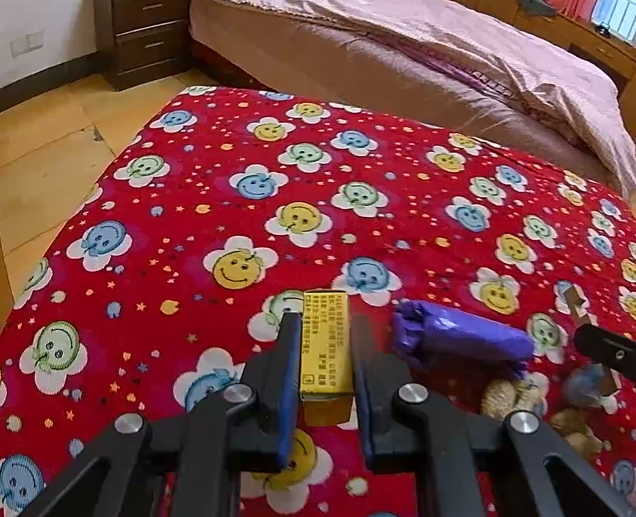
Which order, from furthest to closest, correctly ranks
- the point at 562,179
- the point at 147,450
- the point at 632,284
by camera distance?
the point at 562,179 → the point at 632,284 → the point at 147,450

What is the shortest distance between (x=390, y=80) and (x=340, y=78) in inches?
7.04

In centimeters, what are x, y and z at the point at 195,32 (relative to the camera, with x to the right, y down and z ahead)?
(-58.4, -103.9, 137.7)

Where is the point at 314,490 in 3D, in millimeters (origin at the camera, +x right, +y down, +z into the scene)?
(-2, 98, 130)

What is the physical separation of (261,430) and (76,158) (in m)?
1.349

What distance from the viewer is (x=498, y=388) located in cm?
15.8

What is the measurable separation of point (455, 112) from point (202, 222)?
836mm

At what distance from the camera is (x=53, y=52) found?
1.214 metres

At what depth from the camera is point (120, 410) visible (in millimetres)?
135

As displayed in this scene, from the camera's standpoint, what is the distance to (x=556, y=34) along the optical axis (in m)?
2.070

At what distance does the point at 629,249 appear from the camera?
28.0 centimetres

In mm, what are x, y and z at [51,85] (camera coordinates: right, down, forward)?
(-1388, -848, 1324)

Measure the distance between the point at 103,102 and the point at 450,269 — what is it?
1.656 meters

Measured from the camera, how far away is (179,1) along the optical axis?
1.256m

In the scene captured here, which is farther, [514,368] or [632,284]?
[632,284]

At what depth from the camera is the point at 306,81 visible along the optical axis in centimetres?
111.4

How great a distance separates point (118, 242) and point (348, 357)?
0.156m

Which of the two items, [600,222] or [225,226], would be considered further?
[600,222]

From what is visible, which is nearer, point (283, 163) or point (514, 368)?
point (514, 368)

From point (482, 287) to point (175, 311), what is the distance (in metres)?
0.183

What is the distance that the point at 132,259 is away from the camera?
18.6cm

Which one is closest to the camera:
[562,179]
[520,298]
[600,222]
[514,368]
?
[514,368]

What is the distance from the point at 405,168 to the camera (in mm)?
290
